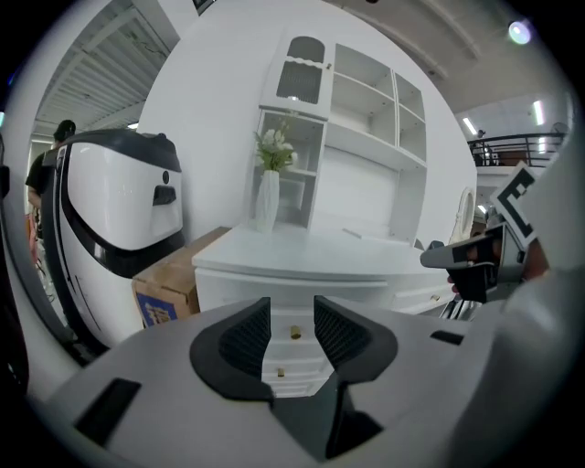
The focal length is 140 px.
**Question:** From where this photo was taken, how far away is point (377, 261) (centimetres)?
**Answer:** 33.5

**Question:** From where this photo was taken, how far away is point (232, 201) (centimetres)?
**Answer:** 76.8

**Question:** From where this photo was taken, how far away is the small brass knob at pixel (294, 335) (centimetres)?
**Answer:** 22.4

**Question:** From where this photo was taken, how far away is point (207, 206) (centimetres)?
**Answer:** 75.4

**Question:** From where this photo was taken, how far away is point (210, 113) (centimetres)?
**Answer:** 61.8

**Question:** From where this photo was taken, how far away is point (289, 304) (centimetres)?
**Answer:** 22.9

